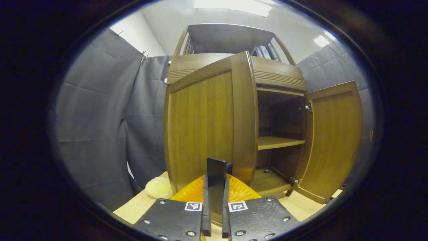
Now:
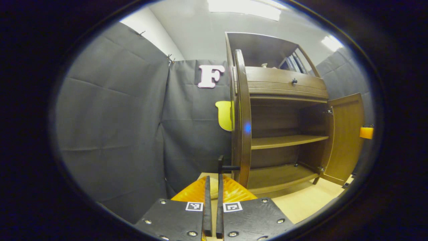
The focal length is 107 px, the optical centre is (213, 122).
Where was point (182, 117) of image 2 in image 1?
[145, 113]
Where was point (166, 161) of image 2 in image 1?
[131, 158]
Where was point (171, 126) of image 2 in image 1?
[134, 122]
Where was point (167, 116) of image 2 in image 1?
[131, 112]
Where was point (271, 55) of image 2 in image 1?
[243, 45]
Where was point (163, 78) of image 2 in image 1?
[132, 74]
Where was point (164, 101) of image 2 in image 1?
[130, 97]
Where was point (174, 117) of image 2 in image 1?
[137, 114]
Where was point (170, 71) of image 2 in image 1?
[140, 67]
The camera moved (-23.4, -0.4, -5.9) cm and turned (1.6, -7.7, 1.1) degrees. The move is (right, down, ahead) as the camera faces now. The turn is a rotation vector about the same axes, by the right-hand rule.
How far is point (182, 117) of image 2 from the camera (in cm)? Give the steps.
Same point in image 1: (145, 113)
Lens distortion: too large to triangulate
Depth ≈ 102.1 cm
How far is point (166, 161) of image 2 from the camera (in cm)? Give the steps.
Same point in image 1: (131, 158)
Lens distortion: too large to triangulate
Depth ≈ 91.4 cm
